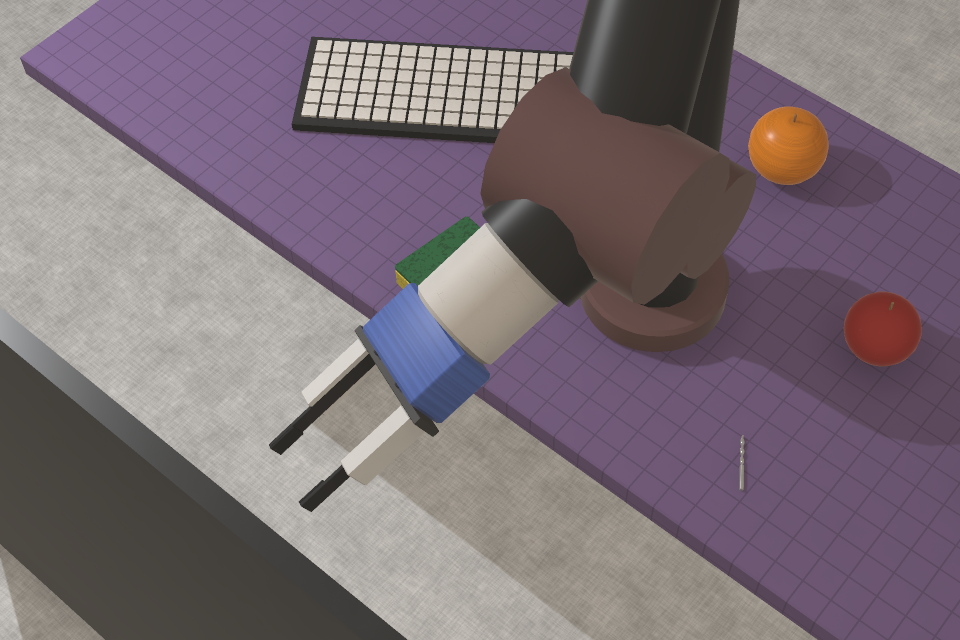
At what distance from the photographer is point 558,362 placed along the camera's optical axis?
1.375 metres

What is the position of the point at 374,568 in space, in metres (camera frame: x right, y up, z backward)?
(-0.152, -0.359, -2.081)

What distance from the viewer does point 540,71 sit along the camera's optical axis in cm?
156.5

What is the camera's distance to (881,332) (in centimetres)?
131.9

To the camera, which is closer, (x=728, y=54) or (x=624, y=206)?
(x=624, y=206)

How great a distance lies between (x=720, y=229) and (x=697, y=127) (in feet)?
0.489

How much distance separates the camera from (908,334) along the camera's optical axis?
1321 mm

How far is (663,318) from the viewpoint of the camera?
4.461 ft

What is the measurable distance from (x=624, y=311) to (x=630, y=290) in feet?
1.571

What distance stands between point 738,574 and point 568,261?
0.483m

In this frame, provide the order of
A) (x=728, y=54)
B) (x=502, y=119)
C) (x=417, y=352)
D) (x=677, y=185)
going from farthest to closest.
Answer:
1. (x=502, y=119)
2. (x=728, y=54)
3. (x=417, y=352)
4. (x=677, y=185)

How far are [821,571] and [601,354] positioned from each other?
28.9 centimetres

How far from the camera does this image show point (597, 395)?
1.354 metres

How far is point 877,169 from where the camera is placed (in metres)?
1.503

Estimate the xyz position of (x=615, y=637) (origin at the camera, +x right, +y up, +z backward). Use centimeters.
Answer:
(19.0, -44.4, -201.7)

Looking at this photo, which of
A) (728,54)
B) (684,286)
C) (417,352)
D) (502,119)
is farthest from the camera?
(502,119)

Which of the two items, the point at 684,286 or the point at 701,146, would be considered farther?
the point at 684,286

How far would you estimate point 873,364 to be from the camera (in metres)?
1.346

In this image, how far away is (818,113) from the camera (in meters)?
1.547

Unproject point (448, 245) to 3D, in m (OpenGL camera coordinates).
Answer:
(-0.031, 0.073, -1.418)

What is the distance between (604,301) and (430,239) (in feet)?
0.659

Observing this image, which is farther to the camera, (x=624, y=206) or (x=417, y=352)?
(x=417, y=352)

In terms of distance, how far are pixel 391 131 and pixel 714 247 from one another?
41.1 centimetres
